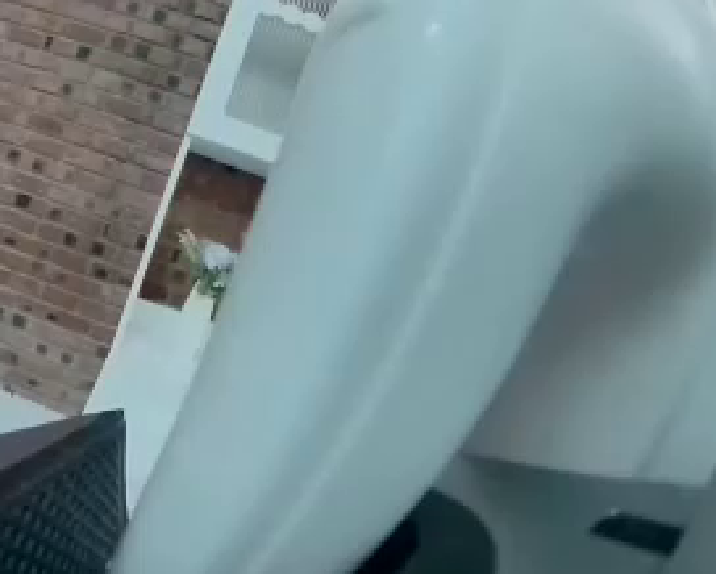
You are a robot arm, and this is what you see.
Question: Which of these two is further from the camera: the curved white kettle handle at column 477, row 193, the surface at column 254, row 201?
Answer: The surface at column 254, row 201.

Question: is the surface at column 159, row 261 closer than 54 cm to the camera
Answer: No.

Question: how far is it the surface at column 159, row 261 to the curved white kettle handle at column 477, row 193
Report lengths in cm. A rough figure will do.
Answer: 116 cm.

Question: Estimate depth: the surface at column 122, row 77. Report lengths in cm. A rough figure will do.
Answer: 89 cm.

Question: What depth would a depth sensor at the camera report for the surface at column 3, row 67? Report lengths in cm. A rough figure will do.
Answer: 72 cm.

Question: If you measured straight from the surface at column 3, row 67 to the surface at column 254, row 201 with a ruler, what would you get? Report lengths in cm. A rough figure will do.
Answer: 89 cm.

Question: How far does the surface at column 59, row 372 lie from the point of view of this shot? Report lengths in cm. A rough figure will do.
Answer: 99 cm.

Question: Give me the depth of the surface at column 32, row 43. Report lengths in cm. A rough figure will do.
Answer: 74 cm.

